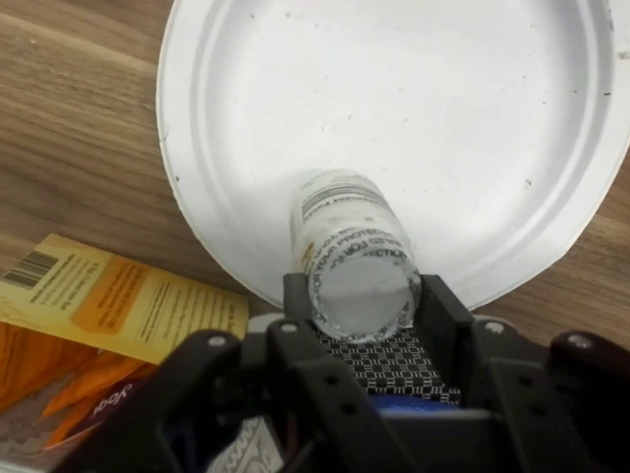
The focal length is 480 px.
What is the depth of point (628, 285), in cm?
27.4
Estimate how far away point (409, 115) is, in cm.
23.6
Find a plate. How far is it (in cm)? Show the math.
Location: (411, 86)
Opposite edges: (162, 154), (625, 154)
Span in the image = 625 − 162 = 463 px
Actual span ≈ 21.5 cm
Distance from the camera = focal length × actual span ÷ span in the image = 480 × 21.5 ÷ 463 = 22.3 cm
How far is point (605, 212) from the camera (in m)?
0.26
